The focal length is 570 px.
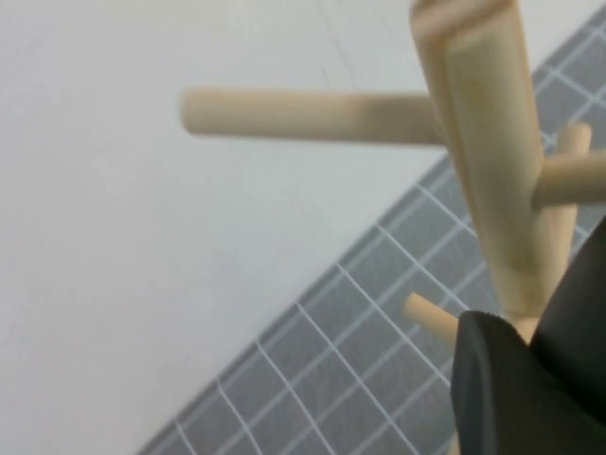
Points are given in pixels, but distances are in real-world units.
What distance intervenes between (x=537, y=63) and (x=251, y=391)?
433mm

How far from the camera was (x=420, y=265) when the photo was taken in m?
0.533

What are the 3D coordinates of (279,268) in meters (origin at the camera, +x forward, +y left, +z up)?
(0.549, 0.024, -0.034)

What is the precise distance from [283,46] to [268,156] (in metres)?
0.091

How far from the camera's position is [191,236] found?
47.5 cm

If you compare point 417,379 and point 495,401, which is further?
point 417,379

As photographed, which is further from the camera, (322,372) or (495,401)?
(322,372)

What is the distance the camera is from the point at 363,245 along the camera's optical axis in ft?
1.914

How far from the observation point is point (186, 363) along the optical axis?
53.8 centimetres

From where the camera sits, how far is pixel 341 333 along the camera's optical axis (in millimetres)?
543

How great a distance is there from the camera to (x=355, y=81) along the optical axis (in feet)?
1.629

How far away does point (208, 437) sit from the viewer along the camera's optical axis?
56.4cm

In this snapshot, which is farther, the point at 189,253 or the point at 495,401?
the point at 189,253

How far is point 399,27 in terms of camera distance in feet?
1.633

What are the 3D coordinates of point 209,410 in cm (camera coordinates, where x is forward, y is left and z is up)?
(58.2, 9.6, -17.9)

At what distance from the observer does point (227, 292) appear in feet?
1.729

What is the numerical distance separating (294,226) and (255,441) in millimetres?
202

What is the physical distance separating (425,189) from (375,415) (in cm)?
22.7

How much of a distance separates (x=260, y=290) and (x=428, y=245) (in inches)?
6.45

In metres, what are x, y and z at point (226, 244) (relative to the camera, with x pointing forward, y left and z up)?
(0.500, 0.068, -0.010)

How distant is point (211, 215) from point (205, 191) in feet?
0.074
